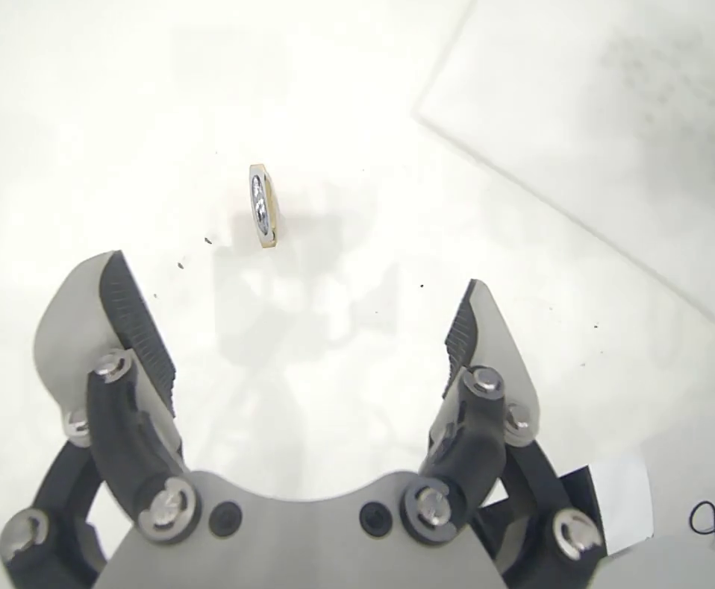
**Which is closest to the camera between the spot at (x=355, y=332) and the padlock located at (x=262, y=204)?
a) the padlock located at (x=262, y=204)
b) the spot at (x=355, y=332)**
a) the padlock located at (x=262, y=204)

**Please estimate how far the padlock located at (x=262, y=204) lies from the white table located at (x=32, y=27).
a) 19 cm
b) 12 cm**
a) 19 cm

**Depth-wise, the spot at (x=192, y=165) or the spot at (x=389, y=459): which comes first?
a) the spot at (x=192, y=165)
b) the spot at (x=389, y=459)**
a) the spot at (x=192, y=165)

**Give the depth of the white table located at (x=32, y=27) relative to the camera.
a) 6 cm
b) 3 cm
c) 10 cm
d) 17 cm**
d) 17 cm

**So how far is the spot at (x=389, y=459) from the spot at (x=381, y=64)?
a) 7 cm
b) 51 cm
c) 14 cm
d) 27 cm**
d) 27 cm

